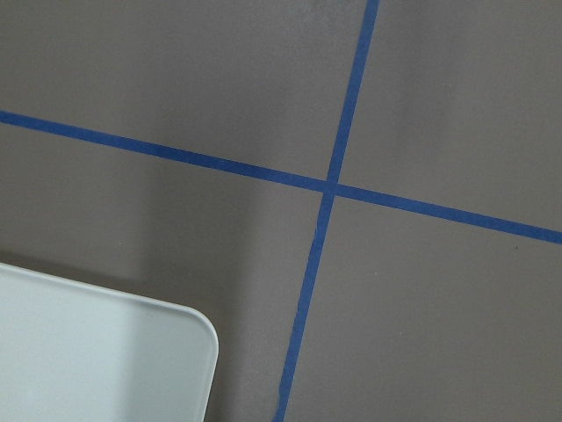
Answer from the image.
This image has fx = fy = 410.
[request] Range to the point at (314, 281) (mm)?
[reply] 349 millimeters
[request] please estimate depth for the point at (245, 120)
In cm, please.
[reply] 34.4 centimeters
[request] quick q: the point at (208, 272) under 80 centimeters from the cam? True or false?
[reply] True
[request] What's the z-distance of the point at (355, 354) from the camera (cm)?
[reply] 35.1 centimeters
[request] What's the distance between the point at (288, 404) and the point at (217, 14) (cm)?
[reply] 34.0 centimeters
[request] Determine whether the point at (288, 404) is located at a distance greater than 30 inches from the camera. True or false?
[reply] False
